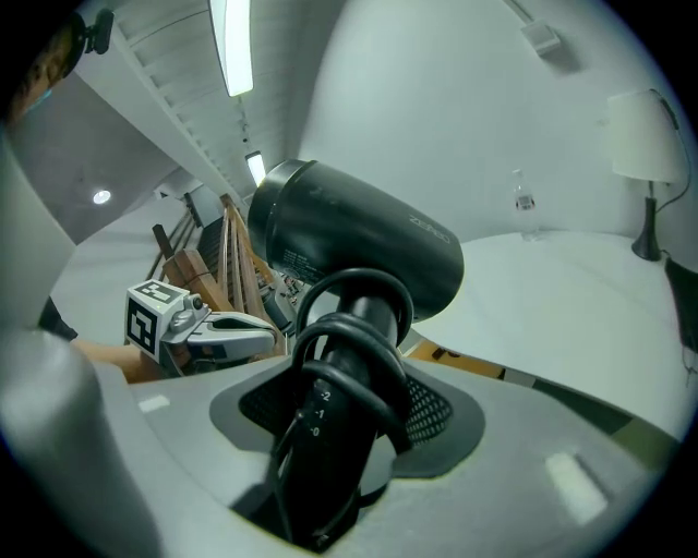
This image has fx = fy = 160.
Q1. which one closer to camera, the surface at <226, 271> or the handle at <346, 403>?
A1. handle at <346, 403>

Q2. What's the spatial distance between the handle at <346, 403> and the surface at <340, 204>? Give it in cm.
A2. 10.8

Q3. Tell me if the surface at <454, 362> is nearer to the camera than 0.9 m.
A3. yes

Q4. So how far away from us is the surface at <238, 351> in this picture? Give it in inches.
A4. 6.7

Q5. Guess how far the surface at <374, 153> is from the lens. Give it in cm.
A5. 92.7

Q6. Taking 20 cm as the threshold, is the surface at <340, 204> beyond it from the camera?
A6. no

